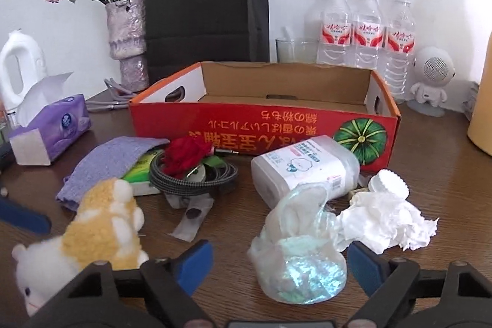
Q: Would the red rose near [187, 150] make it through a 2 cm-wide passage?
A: no
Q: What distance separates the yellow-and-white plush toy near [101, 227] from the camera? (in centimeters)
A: About 16 cm.
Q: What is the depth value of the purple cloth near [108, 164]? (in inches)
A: Around 10 in.
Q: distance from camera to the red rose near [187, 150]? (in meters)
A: Its depth is about 0.26 m.
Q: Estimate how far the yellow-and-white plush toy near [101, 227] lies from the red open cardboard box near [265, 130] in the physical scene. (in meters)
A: approx 0.19 m
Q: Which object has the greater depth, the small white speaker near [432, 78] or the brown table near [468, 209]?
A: The small white speaker is deeper.
